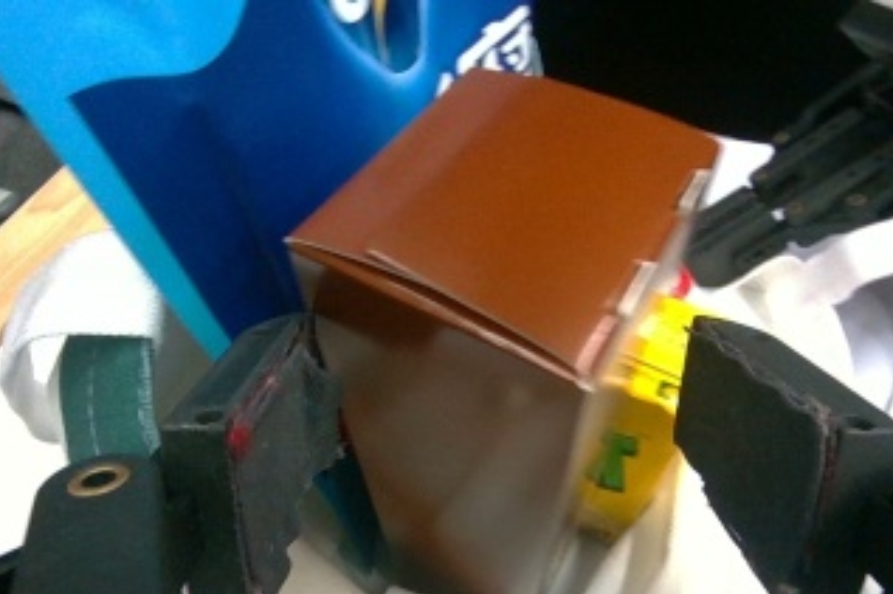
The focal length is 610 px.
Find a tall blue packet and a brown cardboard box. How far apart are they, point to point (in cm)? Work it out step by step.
Tall blue packet: pixel (215, 105), depth ≈ 9.6 cm
Brown cardboard box: pixel (477, 246), depth ≈ 10.1 cm
Difference across the image ≈ 4.7 cm
Depth difference = 10.1 - 9.6 = 0.5 cm
Distance = √(difference across the image² + depth difference²) = √(4.7² + 0.5²) = 4.7 cm
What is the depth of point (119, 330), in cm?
11.6
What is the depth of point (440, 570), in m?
0.17
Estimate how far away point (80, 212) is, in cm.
40.3
